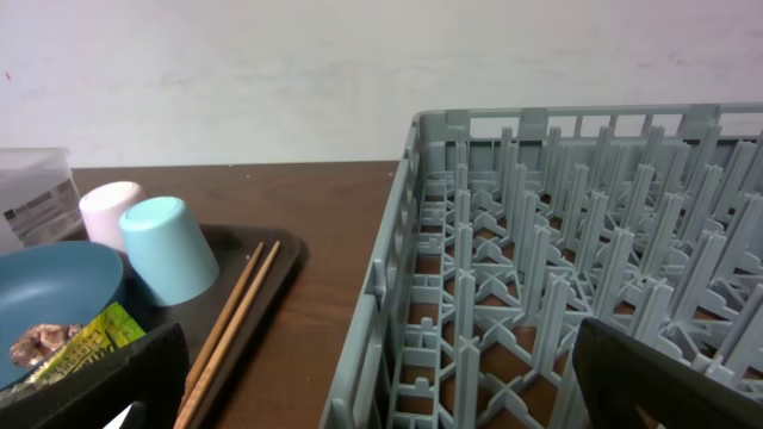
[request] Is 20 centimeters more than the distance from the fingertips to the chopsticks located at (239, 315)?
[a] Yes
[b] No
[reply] b
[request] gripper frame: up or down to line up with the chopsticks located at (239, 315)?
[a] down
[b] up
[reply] a
